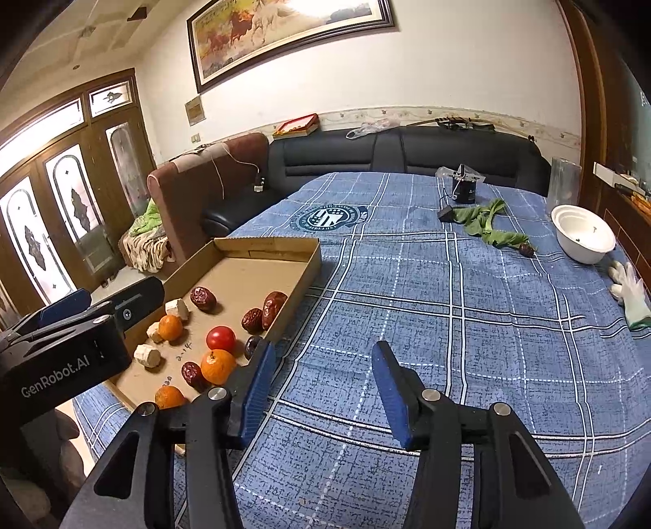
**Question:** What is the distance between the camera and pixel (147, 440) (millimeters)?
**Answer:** ~49 mm.

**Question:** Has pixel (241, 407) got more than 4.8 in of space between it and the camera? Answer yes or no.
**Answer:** No.

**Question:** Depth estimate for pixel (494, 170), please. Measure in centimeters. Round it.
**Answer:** ~97 cm.

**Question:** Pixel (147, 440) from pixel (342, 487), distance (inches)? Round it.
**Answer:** ~6 in.

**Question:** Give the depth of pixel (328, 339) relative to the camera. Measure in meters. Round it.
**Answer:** ~0.25 m.

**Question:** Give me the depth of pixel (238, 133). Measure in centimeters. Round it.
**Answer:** ~186 cm.

